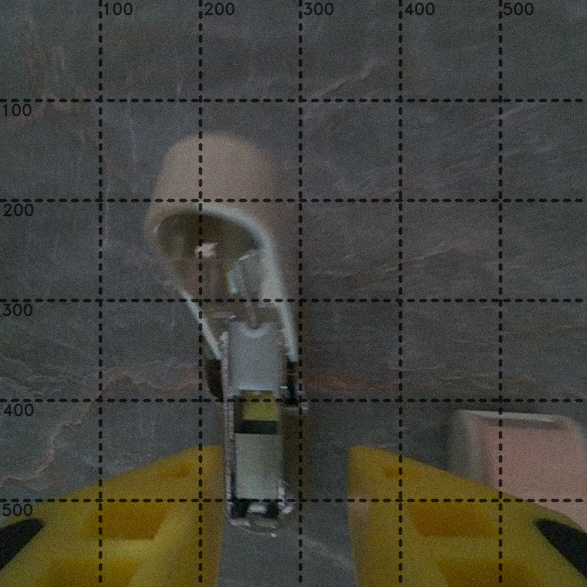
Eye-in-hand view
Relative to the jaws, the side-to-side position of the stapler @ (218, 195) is 1 centimeter to the left.
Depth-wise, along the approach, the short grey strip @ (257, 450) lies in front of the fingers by 3 centimeters.
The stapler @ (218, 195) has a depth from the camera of 8 centimeters.
